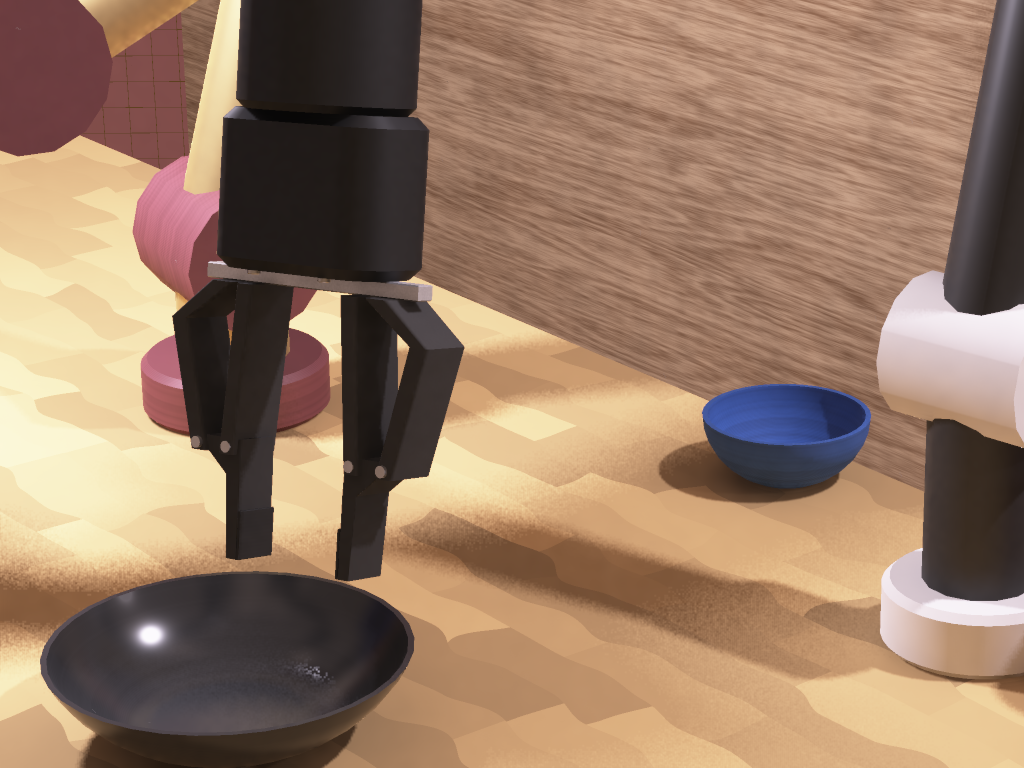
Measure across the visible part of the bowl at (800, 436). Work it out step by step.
True size: about 9.0 cm
Edges: (707, 436), (866, 436)
Apparent size = 866 - 707 = 159 px
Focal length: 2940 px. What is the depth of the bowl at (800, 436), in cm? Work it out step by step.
Distance = focal length * true size / apparent size = 2940 * 9.0 / 159 = 166.4 cm
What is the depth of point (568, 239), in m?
2.51
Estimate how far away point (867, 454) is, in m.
2.26
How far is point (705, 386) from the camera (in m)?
2.40
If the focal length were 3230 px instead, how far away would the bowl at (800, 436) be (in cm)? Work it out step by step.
Distance = focal length * true size / apparent size = 3230 * 9.0 / 159 = 182.8 cm
